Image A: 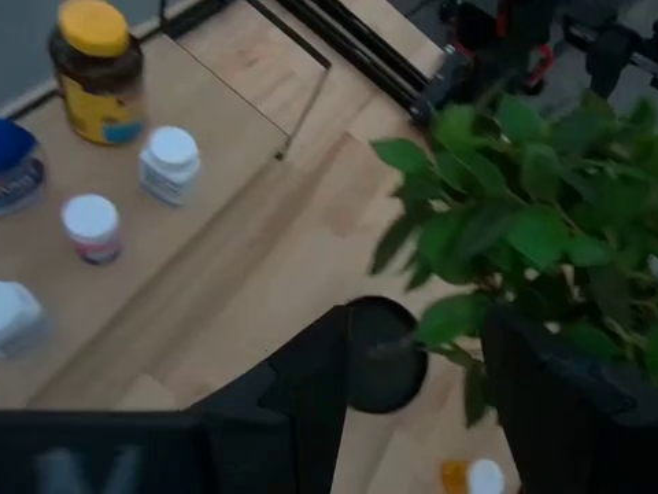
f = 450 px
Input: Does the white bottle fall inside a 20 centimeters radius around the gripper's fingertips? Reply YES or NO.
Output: NO
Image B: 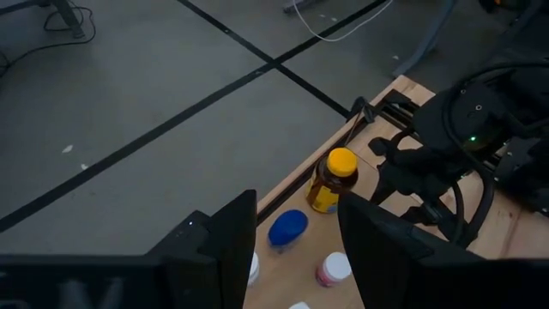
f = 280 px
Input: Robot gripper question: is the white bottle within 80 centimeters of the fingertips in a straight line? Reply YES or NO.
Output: YES
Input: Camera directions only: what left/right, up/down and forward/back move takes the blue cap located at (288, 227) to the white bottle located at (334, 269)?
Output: Right by 6.6 centimeters, down by 5.7 centimeters, back by 1.5 centimeters
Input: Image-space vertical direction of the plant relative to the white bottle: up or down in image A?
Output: Down
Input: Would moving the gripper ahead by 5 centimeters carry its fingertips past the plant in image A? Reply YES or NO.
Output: NO
